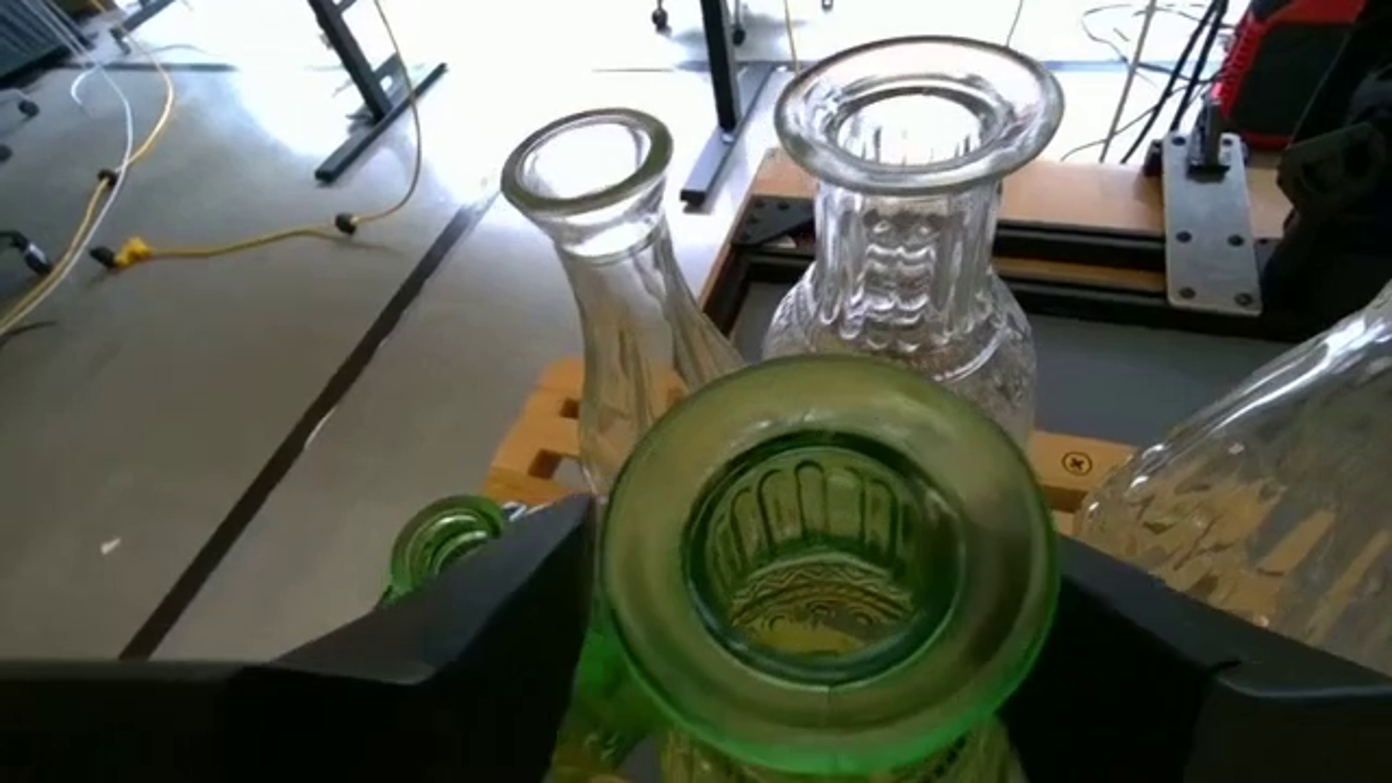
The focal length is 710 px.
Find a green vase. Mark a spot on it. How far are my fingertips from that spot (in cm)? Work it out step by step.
Where the fingertips would meet: pixel (767, 522), depth ≈ 11.0 cm
Green vase: pixel (829, 573), depth ≈ 8.6 cm
Ahead = object depth - fingertip depth = 8.6 - 11.0 = -2.4 cm
Right of the fingertips ≈ 0.6 cm
Down from the fingertips ≈ 0.2 cm
Straight-line distance = √(ahead² + right² + down²) = √((-2.4)² + 0.6² + 0.2²) = 2.5 cm
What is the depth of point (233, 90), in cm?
299.2
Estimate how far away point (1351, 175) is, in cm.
36.2
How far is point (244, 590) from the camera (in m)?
1.467
